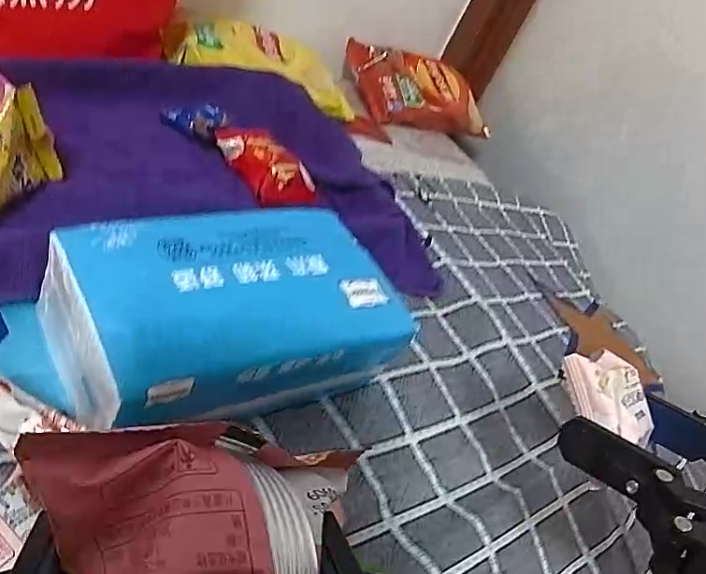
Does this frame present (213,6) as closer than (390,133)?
Yes

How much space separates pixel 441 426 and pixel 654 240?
0.461 meters

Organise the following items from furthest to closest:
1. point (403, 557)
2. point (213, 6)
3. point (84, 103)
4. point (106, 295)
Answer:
point (213, 6) → point (84, 103) → point (403, 557) → point (106, 295)

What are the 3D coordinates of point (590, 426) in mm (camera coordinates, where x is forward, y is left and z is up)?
(201, -92, -47)

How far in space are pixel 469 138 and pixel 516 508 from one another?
0.618 metres

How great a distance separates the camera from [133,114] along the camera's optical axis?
15.66 inches

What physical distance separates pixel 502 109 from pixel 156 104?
1.677 feet

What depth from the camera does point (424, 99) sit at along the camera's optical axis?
65.0 centimetres

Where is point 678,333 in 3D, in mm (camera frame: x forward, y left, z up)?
(608, -395, -35)

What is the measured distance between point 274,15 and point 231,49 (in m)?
0.138

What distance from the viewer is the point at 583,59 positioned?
2.167ft

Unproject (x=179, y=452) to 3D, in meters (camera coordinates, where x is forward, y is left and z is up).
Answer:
(0.098, 0.031, -0.030)

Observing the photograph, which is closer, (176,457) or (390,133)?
(176,457)

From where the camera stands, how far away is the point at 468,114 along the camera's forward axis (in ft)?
2.294

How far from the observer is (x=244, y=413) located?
24.7cm

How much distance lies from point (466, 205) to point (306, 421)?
330 millimetres

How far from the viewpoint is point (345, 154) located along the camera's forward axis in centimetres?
41.5

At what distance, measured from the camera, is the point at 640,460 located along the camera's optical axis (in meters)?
0.186

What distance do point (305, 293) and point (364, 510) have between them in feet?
0.341

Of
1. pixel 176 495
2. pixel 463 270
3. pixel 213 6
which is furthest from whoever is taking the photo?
pixel 213 6

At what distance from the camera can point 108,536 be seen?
0.290ft

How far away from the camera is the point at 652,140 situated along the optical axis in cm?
61.1

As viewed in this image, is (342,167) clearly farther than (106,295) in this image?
Yes
